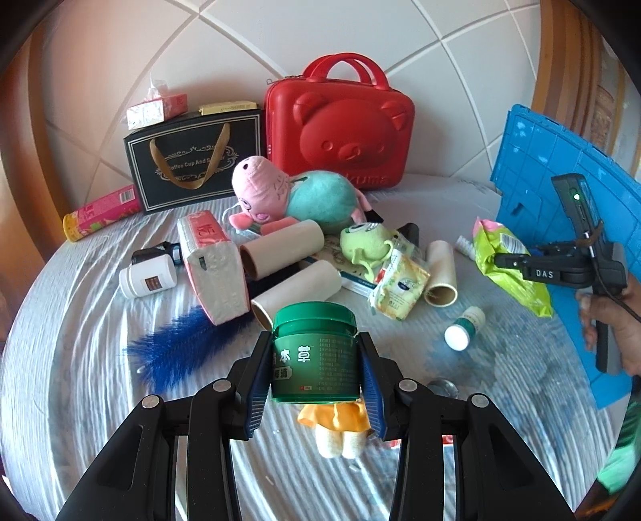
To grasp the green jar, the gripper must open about 3.6 centimetres.
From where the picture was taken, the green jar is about 9.7 centimetres away.
